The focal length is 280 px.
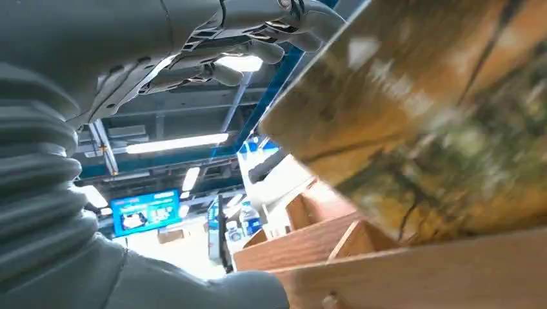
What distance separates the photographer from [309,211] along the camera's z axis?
253 millimetres

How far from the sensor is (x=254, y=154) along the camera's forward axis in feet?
14.061

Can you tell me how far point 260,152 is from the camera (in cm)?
429.3
